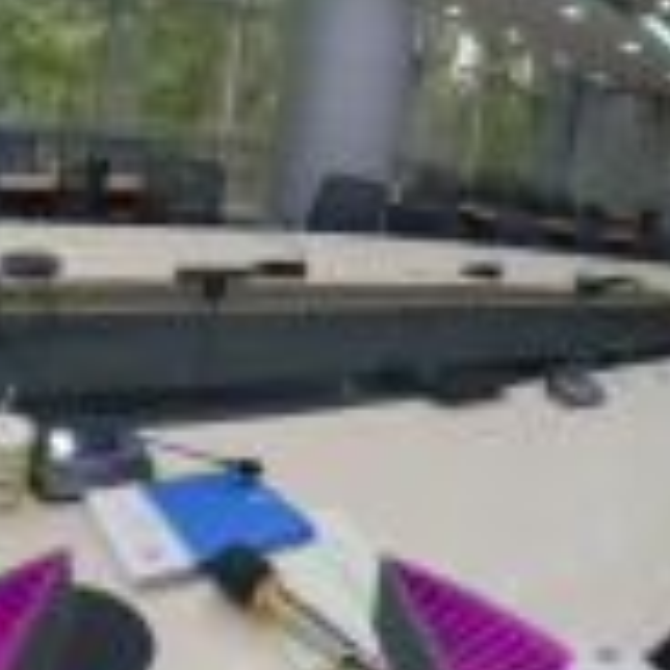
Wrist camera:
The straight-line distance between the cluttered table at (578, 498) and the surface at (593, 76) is 9.25 m.
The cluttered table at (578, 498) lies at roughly 1.22 m from the camera.
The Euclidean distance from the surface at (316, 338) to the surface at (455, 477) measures 1.99 m.
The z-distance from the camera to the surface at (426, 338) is 3.54 m.
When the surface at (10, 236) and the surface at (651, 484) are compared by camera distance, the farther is the surface at (10, 236).
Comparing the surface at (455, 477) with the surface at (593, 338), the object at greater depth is the surface at (593, 338).
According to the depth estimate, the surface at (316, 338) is 3.17 m from the camera.
